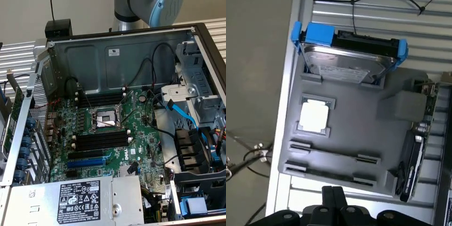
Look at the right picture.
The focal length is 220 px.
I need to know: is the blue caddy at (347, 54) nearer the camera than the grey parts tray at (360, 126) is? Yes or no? Yes
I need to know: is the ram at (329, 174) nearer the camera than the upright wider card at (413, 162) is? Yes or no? No
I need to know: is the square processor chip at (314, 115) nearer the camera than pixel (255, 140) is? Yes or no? Yes
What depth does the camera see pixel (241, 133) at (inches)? Roughly 46.7 inches
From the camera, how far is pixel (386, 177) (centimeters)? Roughly 35.8 centimeters
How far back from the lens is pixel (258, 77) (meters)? Roughly 1.205 meters
